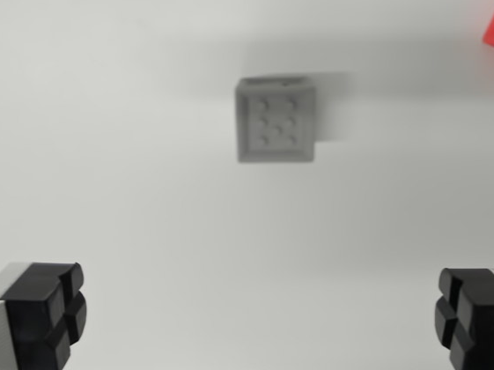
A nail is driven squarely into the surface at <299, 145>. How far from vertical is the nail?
3°
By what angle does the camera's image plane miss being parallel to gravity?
70°
